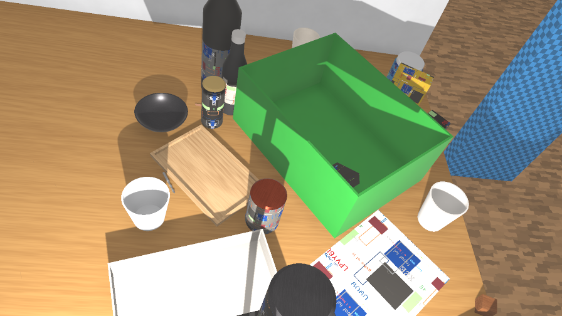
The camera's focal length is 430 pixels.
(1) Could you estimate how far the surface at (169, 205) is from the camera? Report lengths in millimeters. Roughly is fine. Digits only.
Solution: 919
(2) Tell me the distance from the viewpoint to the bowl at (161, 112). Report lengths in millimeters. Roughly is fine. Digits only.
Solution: 1067
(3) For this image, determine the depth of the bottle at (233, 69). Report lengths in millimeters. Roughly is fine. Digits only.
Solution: 990
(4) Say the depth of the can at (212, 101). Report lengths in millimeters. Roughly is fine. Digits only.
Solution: 987
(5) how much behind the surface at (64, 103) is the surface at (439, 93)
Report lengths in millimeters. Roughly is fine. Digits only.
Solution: 1729
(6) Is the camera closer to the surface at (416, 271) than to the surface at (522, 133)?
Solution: Yes
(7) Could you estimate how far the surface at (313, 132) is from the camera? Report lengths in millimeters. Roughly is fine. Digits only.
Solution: 1112
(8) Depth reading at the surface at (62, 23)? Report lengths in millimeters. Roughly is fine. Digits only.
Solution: 1209
